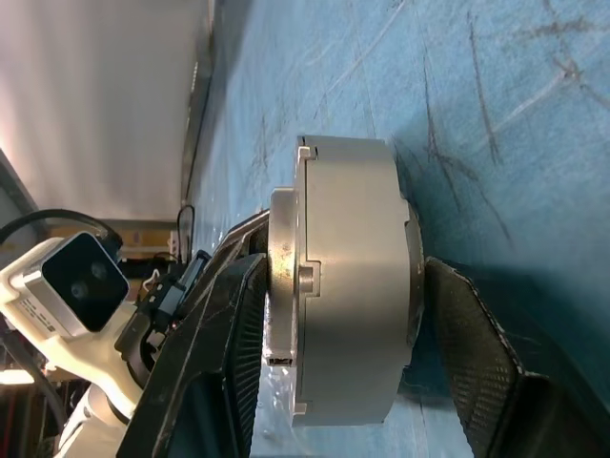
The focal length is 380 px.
Measured across, the motor housing comes to 4 centimetres.
The longest visible dimension of the motor housing is 8 centimetres.
Measured from the camera, the lid is 10 centimetres away.
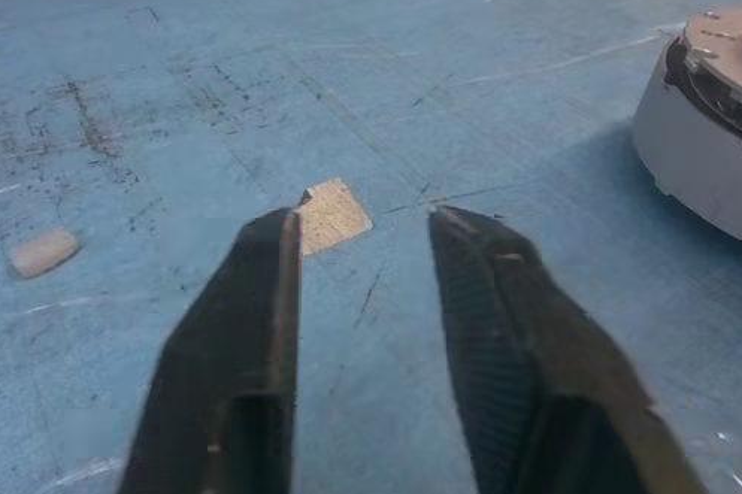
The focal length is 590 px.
The longest visible dimension of the small crumb is 2 centimetres.
Measured from the camera, the small crumb is 16 centimetres away.
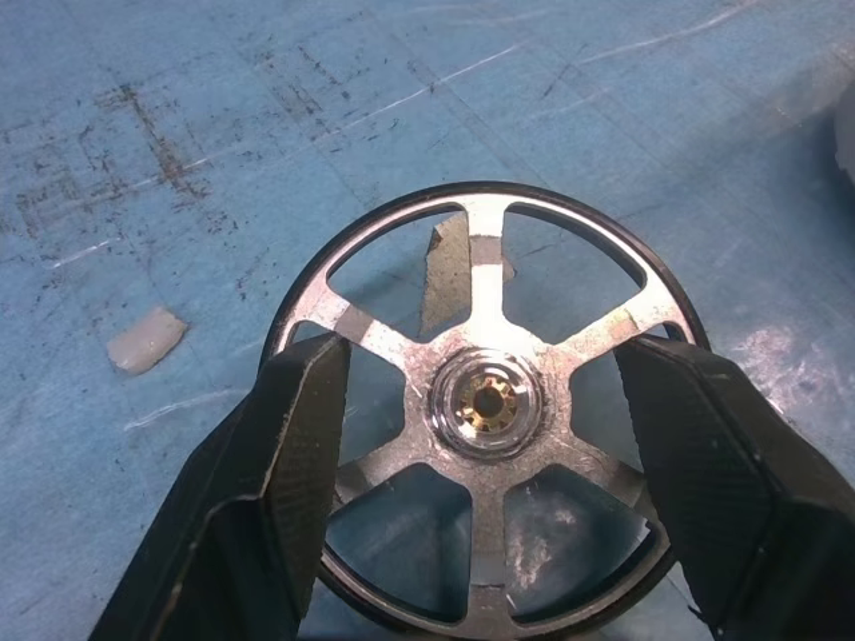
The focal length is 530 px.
The longest visible dimension of the small white scrap is 2 centimetres.
Measured from the camera, the small white scrap is 13 centimetres away.
